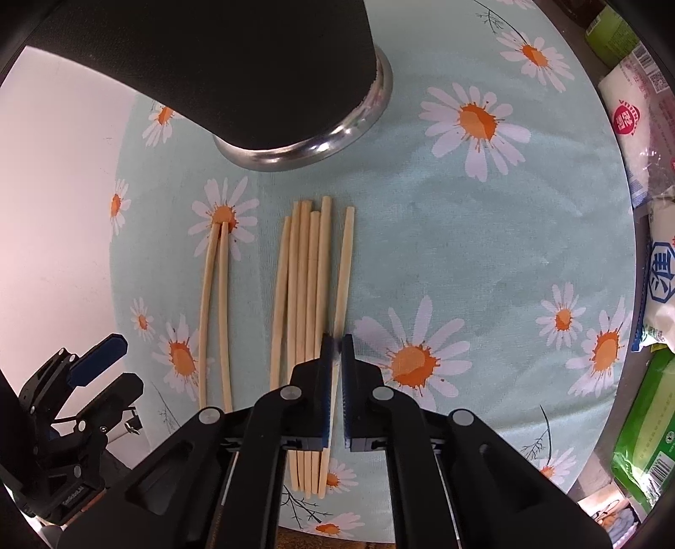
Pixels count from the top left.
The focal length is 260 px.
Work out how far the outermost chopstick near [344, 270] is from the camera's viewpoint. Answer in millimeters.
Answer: 125 mm.
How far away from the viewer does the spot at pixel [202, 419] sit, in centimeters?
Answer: 6.2 cm.
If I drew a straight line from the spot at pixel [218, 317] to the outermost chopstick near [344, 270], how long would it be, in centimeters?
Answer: 8.3 cm.
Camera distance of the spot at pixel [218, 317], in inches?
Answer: 5.8 in.
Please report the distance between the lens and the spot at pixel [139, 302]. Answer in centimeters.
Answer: 16.7 cm.
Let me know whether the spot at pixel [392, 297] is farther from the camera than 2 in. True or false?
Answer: True.
